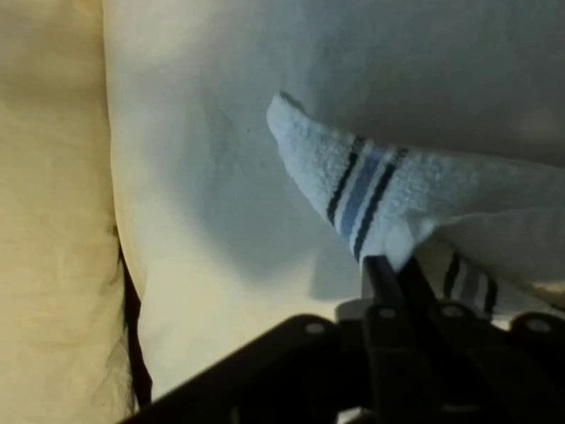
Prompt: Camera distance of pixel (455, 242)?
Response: In camera coordinates, pixel (455, 242) has a depth of 177 mm.

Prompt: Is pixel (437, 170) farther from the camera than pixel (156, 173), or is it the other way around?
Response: Of pixel (437, 170) and pixel (156, 173), the one with the larger depth is pixel (156, 173).

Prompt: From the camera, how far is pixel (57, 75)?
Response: The camera sees pixel (57, 75) at a depth of 264 mm.

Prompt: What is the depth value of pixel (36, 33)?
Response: The distance between the lens and pixel (36, 33) is 257 mm.

